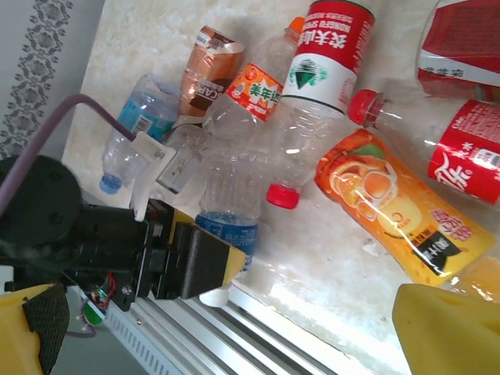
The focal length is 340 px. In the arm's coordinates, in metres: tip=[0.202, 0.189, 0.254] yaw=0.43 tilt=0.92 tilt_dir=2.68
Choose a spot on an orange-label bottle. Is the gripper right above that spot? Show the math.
Orange-label bottle: pixel (427, 235)
Where the gripper would land: (399, 266)
Offset right in the image ~ 0.022 m
Offset up in the image ~ 0.022 m
Image right, in the arm's axes = (cos(yaw), sin(yaw)) = (cos(0.43), sin(0.43)) = (0.909, 0.417)
Image up, in the arm's axes = (-sin(yaw), cos(yaw)) = (-0.417, 0.909)
Move = offset right * image right + offset up * image up = 0.022 * (0.909, 0.417) + 0.022 * (-0.417, 0.909) = (0.011, 0.029) m
Target = tip + move = (0.202, 0.189) + (0.011, 0.029) = (0.213, 0.218) m
Distance to move = sqrt(0.011**2 + 0.029**2) = 0.031 m
Lined up (within 0.02 m)? 0.031 >= 0.02, so no
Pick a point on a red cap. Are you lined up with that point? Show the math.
Red cap: pixel (280, 196)
Where the gripper would land: (399, 266)
Offset right in the image ~ -0.101 m
Offset up in the image ~ 0.063 m
Image right, in the arm's axes = (cos(yaw), sin(yaw)) = (cos(0.43), sin(0.43)) = (0.909, 0.417)
Image up, in the arm's axes = (-sin(yaw), cos(yaw)) = (-0.417, 0.909)
Move = offset right * image right + offset up * image up = -0.101 * (0.909, 0.417) + 0.063 * (-0.417, 0.909) = (-0.118, 0.015) m
Target = tip + move = (0.202, 0.189) + (-0.118, 0.015) = (0.084, 0.204) m
Distance to move = sqrt((-0.118)**2 + 0.015**2) = 0.119 m
Lined up (within 0.02 m)? 0.119 >= 0.02, so no
